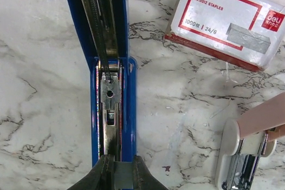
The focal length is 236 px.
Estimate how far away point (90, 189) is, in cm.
8.9
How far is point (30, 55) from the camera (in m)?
0.167
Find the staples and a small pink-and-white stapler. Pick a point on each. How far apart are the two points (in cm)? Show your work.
Staples: pixel (123, 176), depth ≈ 14.0 cm
Small pink-and-white stapler: pixel (269, 126), depth ≈ 12.1 cm
Difference in the image plane ≈ 8.2 cm
Depth difference = 14.0 − 12.1 = 1.9 cm
Straight-line distance = √(difference in the image plane² + depth difference²) = √(8.2² + 1.9²) = 8.4 cm
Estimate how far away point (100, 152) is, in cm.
15.5
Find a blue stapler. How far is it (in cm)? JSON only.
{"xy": [129, 103], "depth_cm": 16.2}
